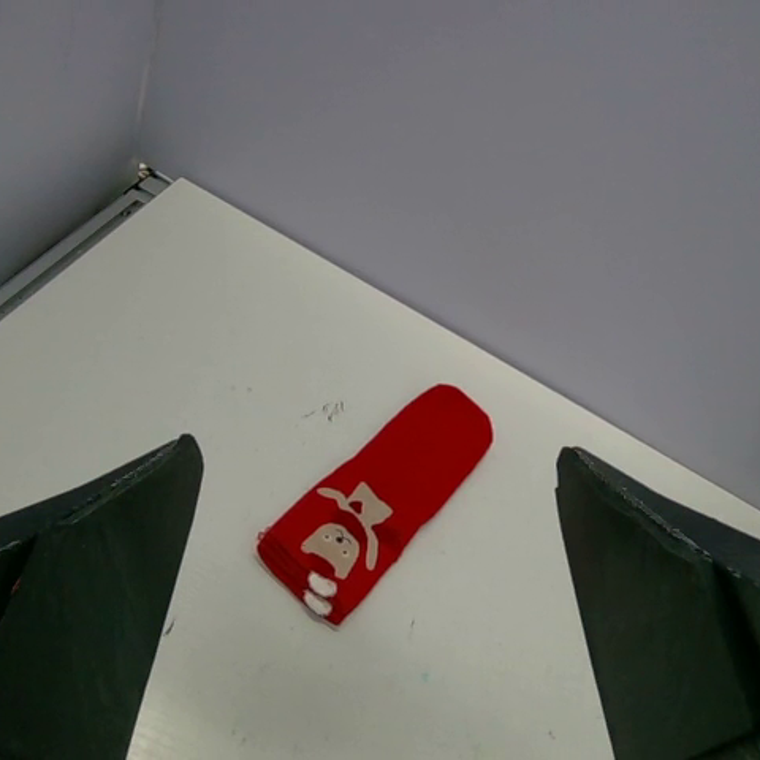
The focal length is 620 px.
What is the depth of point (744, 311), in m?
0.55
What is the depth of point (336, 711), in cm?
39.2
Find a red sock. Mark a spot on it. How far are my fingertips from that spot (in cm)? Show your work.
Where the fingertips would meet: pixel (376, 457), depth ≈ 14.9 cm
Red sock: pixel (349, 529), depth ≈ 46.3 cm
Ahead = object depth − fingertip depth = 46.3 − 14.9 = 31.4 cm
Right of the fingertips ≈ -3.3 cm
Down from the fingertips ≈ 9.1 cm
Distance = √(ahead² + right² + down²) = √(31.4² + (-3.3)² + 9.1²) = 32.9 cm
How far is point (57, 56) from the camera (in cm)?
44.3
